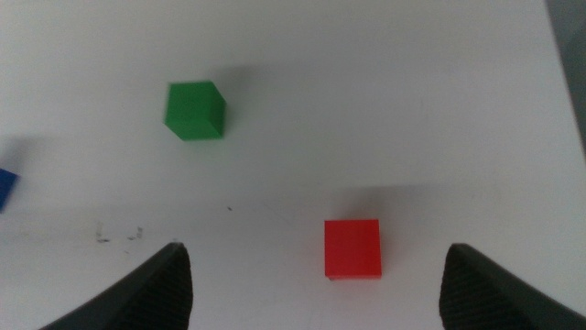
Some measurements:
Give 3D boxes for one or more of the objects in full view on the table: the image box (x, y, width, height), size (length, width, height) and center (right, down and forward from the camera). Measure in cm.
- green cube: [165, 81, 60, 59]; [5.3, 5.3, 4.5]; [-10.7, -5.8, 47.1] cm

